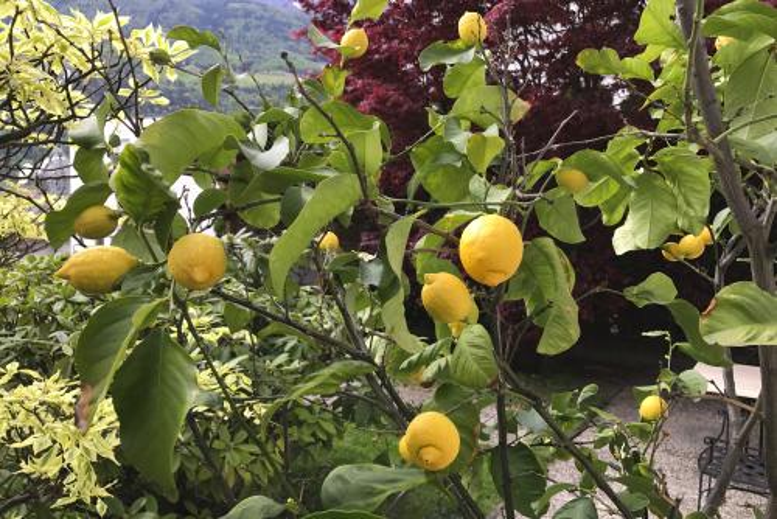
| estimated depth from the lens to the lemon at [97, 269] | 42.5 inches |
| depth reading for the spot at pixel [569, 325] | 51.0 inches |
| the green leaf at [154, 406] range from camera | 38.3 inches |
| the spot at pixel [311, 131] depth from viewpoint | 50.0 inches |
